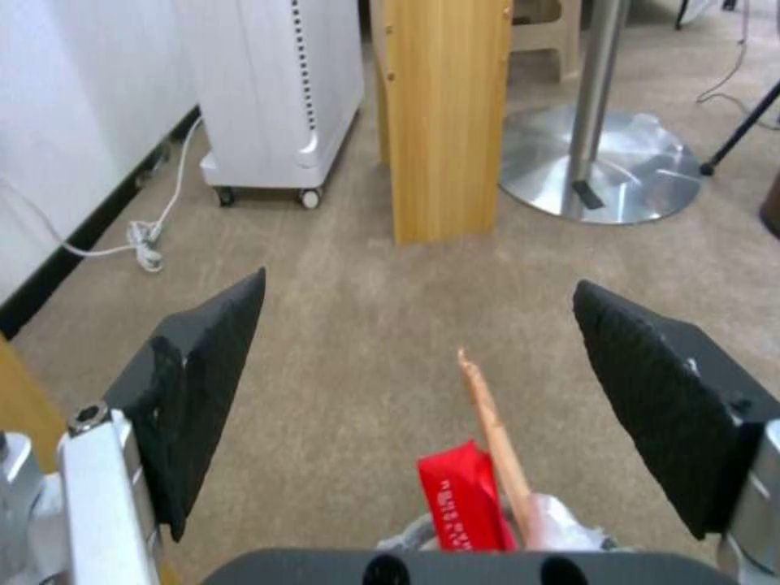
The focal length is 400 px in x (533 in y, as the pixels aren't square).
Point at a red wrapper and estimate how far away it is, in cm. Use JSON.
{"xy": [456, 476], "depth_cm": 23.5}
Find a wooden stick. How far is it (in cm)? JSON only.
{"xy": [500, 445], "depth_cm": 26.2}
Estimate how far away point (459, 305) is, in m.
0.770
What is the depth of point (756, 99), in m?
1.154
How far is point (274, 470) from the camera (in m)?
0.600
